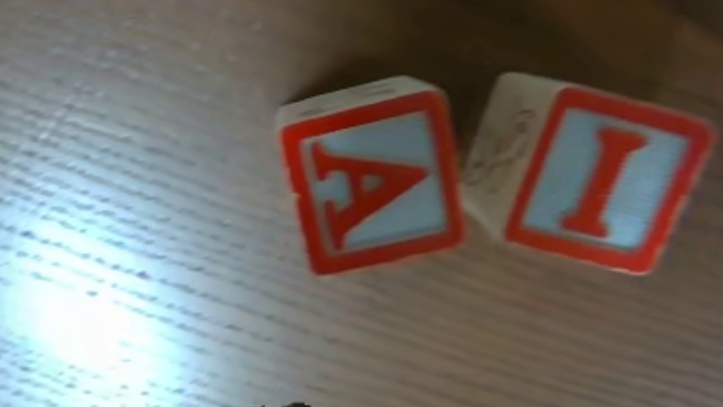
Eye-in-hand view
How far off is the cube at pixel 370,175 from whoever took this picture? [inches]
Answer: Seen from the camera, the cube at pixel 370,175 lies at a depth of 4.3 in.
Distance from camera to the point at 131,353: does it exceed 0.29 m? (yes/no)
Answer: no
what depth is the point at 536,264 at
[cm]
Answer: Seen from the camera, the point at 536,264 lies at a depth of 15.2 cm.
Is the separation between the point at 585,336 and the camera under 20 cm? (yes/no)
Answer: yes
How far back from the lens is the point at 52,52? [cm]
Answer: The point at 52,52 sits 12.5 cm from the camera.
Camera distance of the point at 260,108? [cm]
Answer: Seen from the camera, the point at 260,108 lies at a depth of 13.4 cm.
